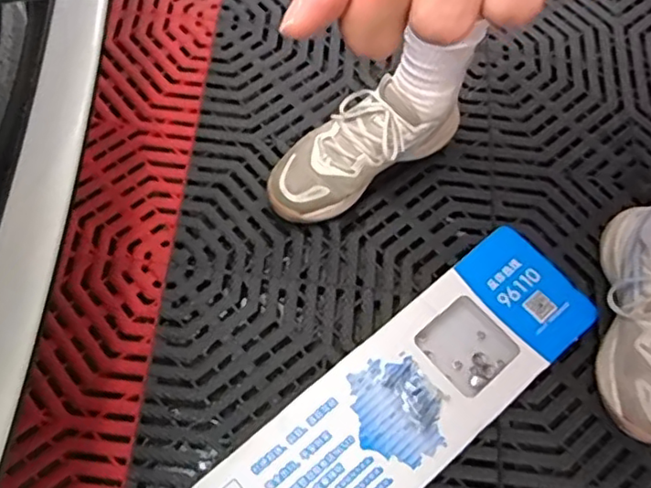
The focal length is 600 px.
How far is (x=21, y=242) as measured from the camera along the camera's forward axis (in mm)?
410

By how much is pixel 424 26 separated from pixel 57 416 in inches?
23.31

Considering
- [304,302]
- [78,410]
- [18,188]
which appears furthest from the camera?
[304,302]

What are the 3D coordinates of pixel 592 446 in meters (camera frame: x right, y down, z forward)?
(0.283, 0.219, 0.663)

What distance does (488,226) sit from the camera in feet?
2.514

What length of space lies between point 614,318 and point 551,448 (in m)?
0.159

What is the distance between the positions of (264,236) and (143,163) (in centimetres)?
18.7

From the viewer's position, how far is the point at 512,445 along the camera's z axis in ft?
2.148

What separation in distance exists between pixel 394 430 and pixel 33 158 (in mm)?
426

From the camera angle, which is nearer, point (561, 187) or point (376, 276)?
point (376, 276)

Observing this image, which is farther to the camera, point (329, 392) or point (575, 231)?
point (575, 231)

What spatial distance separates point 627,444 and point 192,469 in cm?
46.7

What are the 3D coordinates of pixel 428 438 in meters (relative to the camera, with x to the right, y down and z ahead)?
(0.103, 0.200, 0.615)

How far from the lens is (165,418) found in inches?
24.52

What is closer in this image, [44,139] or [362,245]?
[44,139]

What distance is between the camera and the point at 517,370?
66.7 centimetres

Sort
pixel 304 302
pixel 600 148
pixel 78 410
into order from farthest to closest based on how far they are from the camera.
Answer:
1. pixel 600 148
2. pixel 304 302
3. pixel 78 410

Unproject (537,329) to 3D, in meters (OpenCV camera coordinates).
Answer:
(0.232, 0.097, 0.689)

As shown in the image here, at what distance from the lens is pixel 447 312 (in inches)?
27.26

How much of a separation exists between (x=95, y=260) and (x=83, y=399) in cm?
16.5

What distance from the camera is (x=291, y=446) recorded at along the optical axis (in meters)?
0.594

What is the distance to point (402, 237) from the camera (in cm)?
75.5

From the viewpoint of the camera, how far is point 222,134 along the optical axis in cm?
78.9
